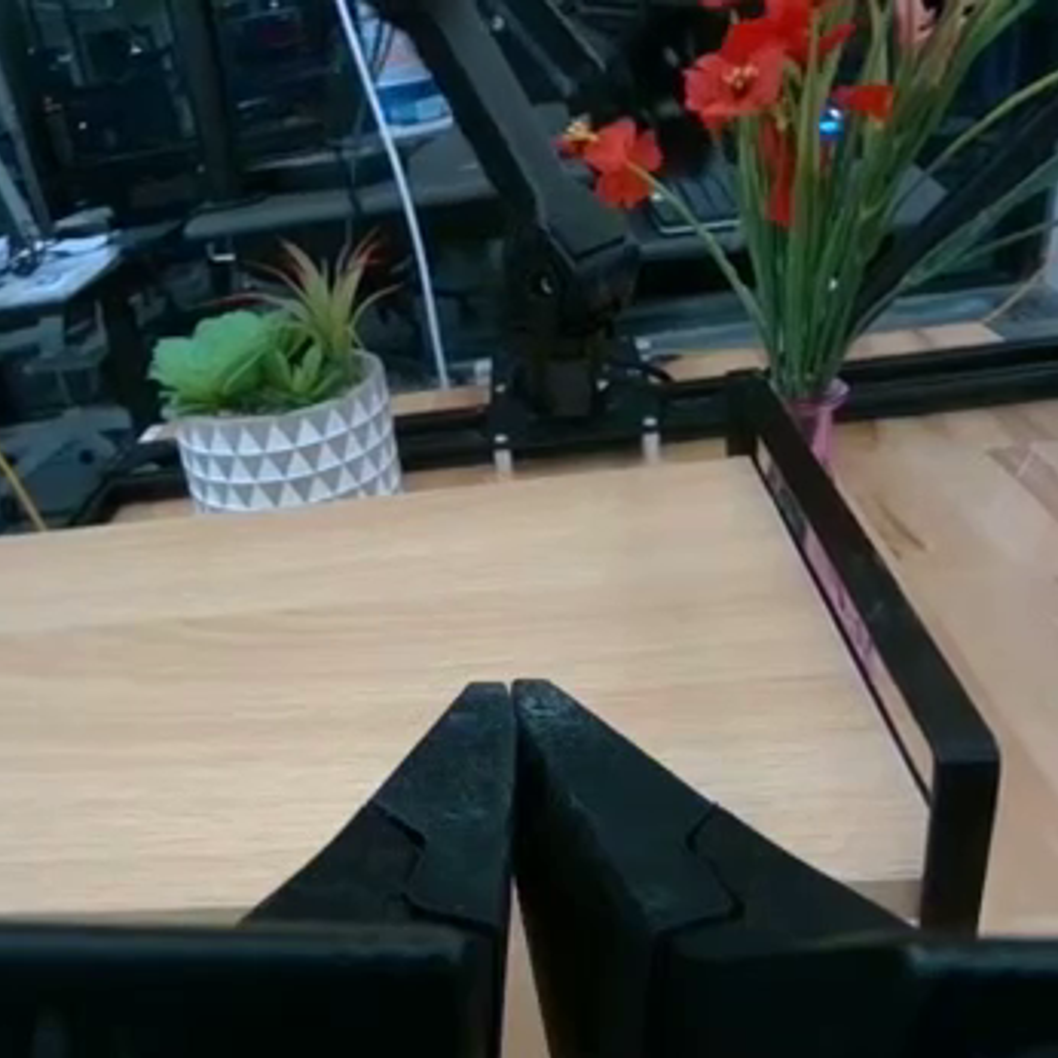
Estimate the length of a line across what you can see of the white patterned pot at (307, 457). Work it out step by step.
Actual size ~ 12.3 cm
Edge pixels: (183, 452), (388, 421)
Size in the image = sqrt((388 - 183)**2 + (452 - 421)**2) = 207 px
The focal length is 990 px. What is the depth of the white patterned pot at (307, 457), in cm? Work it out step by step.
Distance from the camera = focal length * actual size / size in the image = 990 * 12.3 / 207 = 58.8 cm
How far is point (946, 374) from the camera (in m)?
0.735
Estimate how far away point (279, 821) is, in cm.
23.5
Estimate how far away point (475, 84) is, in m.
0.669
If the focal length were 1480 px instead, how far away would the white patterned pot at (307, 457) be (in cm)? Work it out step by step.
Distance from the camera = focal length * actual size / size in the image = 1480 * 12.3 / 207 = 87.9 cm
